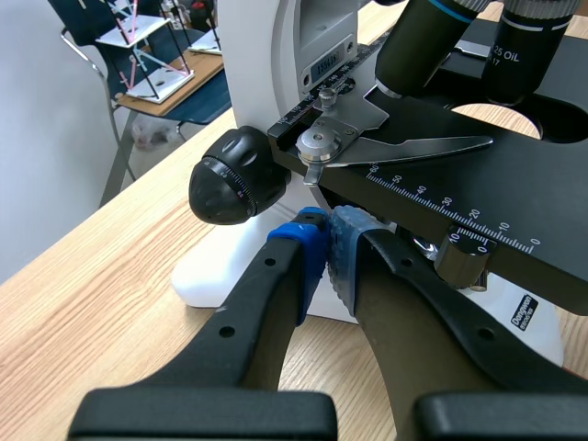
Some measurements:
- Give me the depth of the point at (x=473, y=107).
a: 110.5 cm b: 43.3 cm c: 69.2 cm
- b
- Is the point at (x=347, y=178) more in the foreground than the point at (x=170, y=46)?
a: No b: Yes
- b
- Is the point at (x=35, y=82) or is the point at (x=408, y=103) the farther one from the camera?
a: the point at (x=408, y=103) b: the point at (x=35, y=82)
- b
